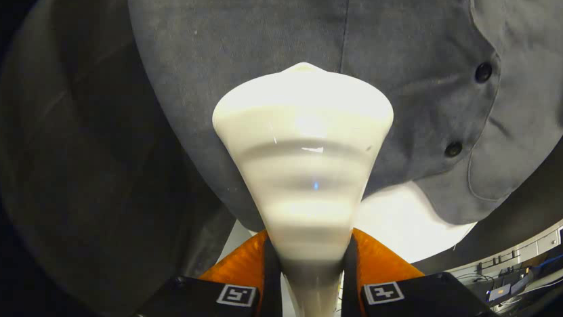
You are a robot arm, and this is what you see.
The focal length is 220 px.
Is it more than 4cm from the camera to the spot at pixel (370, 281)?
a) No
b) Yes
b) Yes
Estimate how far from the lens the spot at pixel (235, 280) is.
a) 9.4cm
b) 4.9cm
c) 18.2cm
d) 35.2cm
a) 9.4cm
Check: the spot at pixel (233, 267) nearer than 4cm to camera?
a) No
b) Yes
a) No
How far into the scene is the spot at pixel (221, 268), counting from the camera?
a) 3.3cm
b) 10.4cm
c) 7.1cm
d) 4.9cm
b) 10.4cm
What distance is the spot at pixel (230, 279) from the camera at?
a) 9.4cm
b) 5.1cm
a) 9.4cm
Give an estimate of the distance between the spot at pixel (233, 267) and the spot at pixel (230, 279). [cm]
1.1cm
